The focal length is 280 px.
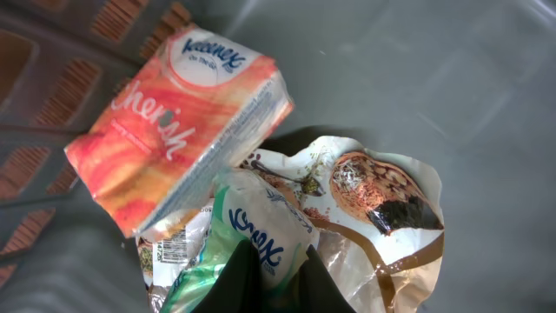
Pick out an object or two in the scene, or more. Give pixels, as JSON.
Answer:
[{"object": "orange Kleenex tissue pack", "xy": [175, 123]}, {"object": "crinkled white-and-brown snack pouch", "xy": [373, 209]}, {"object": "green-and-white Kleenex pack", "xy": [261, 229]}]

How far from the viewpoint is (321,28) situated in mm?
134

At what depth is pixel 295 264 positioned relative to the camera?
0.077m

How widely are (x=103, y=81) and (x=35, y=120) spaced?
0.085 feet

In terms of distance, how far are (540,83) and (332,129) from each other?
0.096 meters

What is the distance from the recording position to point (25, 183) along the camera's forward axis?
0.109 metres

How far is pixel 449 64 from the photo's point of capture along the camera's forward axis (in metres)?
0.130

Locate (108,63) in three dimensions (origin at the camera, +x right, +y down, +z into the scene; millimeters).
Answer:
(-63, -35, 102)

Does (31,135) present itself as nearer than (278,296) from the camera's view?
No

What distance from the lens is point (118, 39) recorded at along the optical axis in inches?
3.91

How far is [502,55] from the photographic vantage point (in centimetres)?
12.7

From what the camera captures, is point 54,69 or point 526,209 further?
point 526,209

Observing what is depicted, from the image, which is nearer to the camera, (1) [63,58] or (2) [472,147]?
(1) [63,58]

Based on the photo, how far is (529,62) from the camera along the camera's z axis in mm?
126

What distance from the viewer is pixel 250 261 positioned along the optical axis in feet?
0.234

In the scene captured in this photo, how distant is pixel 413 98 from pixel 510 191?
0.063 metres

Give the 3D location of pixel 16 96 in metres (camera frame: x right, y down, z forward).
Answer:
(-0.079, -0.018, 0.084)

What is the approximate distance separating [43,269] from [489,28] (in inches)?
9.99
